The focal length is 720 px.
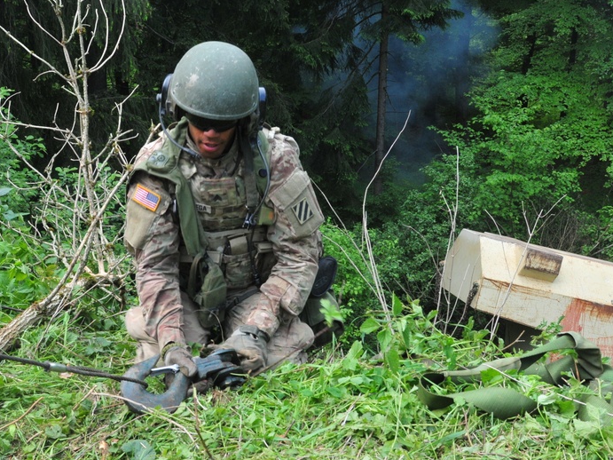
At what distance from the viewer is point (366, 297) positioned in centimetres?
848

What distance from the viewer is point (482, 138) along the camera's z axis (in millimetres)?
14094

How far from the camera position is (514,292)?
18.3 ft

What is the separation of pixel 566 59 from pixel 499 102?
55.7 inches

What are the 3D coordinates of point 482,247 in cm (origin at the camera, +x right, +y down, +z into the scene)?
(137, 14, 570)

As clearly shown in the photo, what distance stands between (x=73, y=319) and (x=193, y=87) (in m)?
1.59

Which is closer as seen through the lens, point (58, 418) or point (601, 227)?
point (58, 418)

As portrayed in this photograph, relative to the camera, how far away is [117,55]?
10110 mm

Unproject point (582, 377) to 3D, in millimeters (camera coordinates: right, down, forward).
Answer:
(1108, 595, 2951)

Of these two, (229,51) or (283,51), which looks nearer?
(229,51)

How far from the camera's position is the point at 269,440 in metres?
2.70

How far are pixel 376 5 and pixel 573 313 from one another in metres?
10.5

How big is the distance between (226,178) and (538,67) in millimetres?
11521

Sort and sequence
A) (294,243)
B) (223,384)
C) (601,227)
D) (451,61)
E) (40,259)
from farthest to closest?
(451,61) → (601,227) → (40,259) → (294,243) → (223,384)

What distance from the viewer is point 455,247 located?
661 centimetres

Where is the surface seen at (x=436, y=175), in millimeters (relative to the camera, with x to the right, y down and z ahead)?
(2204, -931, 12407)

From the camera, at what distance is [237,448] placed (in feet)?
8.75

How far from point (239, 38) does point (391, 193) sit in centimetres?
410

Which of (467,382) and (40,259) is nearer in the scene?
(467,382)

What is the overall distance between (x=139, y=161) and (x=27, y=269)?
1329 millimetres

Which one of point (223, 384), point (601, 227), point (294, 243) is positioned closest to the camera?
point (223, 384)

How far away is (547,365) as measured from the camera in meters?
2.89

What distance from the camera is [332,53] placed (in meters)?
13.6
